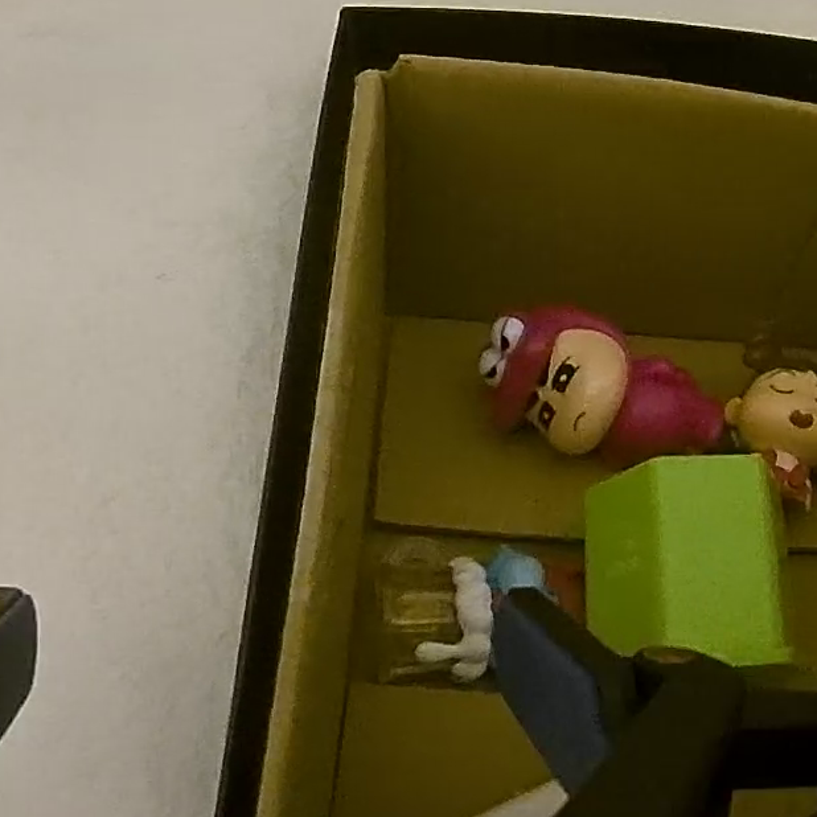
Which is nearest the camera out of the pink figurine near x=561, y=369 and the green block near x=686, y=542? The green block
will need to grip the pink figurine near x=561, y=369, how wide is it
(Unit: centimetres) 3.1 cm
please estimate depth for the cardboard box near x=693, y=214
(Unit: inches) 9.1 in
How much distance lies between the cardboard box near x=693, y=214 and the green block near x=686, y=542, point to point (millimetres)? 88 mm
